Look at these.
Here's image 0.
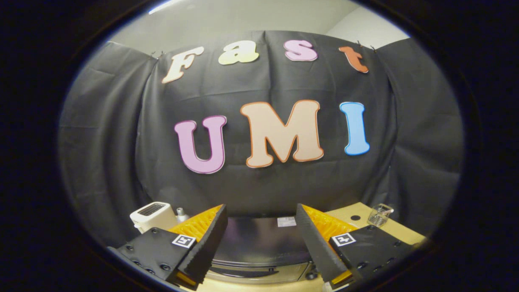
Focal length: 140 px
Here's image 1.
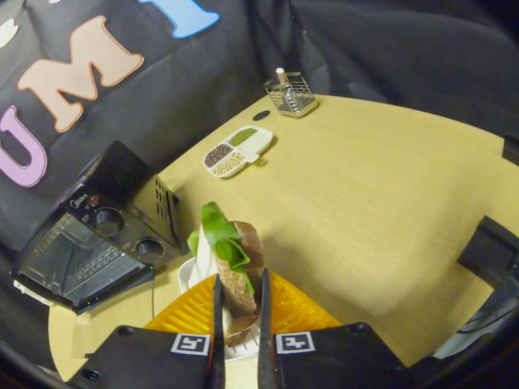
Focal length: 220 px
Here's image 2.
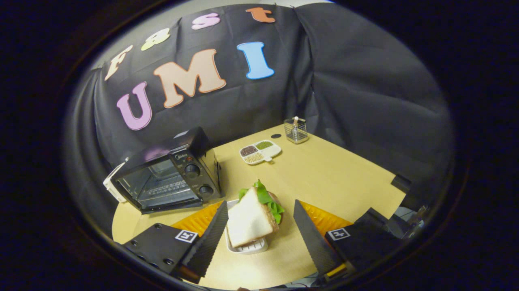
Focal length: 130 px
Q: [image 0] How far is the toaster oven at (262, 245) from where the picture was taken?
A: 14.0 in.
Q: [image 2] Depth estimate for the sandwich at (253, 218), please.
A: 7.1 in.
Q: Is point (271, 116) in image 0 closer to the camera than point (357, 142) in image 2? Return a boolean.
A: True
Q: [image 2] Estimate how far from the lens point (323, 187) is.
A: 12.8 in.
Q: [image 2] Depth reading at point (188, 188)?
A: 14.1 in.
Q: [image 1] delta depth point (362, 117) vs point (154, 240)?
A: 3.7 in.
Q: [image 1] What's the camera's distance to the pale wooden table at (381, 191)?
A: 10.1 in.
